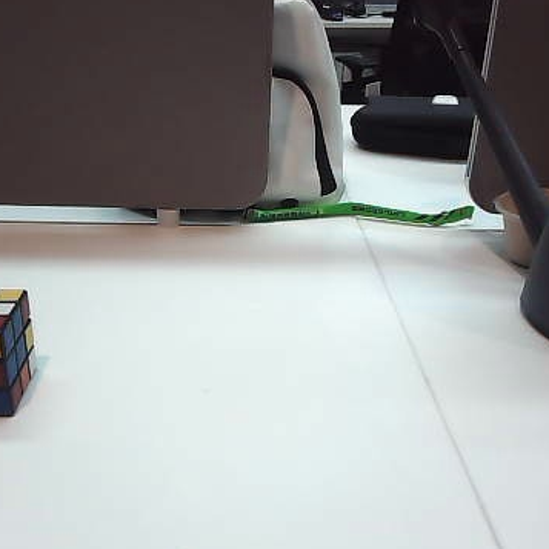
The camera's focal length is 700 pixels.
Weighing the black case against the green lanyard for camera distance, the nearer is the green lanyard.
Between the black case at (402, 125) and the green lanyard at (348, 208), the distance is 13 inches.
